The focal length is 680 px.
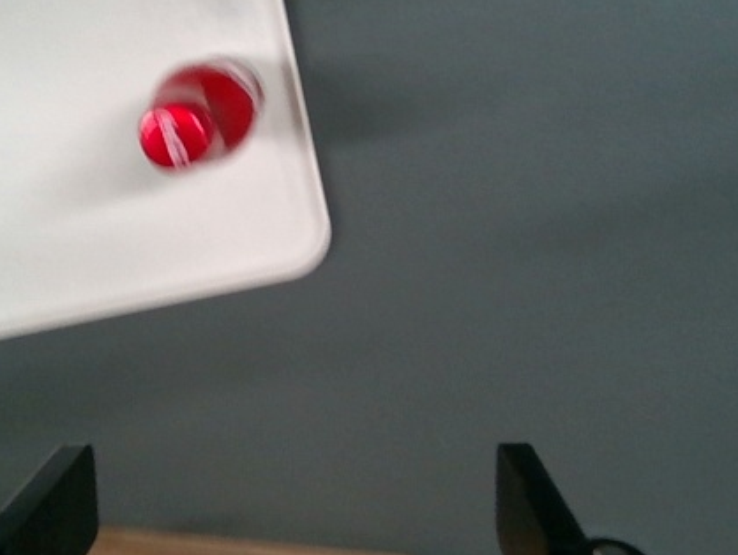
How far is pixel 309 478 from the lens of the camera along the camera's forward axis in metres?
0.532

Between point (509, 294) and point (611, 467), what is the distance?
17.8 centimetres

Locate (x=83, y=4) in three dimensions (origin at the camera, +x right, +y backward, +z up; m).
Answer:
(-0.175, -0.395, 0.167)

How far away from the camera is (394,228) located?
471mm

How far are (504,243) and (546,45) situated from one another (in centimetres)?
13.7

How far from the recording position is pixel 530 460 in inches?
5.23

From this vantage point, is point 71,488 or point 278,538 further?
point 278,538

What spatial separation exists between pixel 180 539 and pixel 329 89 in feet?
1.182

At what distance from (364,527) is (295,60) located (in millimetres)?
362

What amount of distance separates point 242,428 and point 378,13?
310mm

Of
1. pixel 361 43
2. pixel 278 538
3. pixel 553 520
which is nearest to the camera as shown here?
pixel 553 520

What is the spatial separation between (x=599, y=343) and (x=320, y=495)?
24.2 centimetres

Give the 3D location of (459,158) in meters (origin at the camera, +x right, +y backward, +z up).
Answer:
(0.061, -0.460, 0.081)

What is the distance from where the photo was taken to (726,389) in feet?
1.807

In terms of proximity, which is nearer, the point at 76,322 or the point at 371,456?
the point at 76,322

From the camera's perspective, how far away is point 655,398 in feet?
1.789

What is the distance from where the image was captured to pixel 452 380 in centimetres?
51.8

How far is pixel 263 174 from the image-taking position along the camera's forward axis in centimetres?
44.4

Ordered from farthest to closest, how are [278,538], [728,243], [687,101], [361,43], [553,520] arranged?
[278,538]
[728,243]
[687,101]
[361,43]
[553,520]

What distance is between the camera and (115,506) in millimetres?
521

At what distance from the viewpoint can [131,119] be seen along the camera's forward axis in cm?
42.2

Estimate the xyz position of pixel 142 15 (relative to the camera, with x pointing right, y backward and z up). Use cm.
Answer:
(-14.0, -40.1, 16.2)
